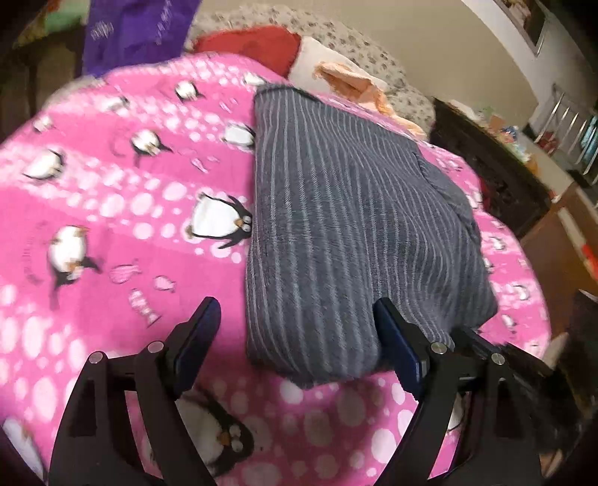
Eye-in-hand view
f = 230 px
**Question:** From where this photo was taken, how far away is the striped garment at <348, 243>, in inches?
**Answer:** 4.6 inches

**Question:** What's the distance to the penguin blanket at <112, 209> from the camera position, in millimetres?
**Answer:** 127 millimetres

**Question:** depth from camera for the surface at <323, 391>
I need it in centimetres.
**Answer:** 11.3 centimetres

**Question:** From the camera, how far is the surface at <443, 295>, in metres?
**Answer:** 0.139 metres

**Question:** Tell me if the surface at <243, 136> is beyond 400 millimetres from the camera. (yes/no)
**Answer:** no

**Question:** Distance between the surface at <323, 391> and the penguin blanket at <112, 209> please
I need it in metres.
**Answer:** 0.185 metres

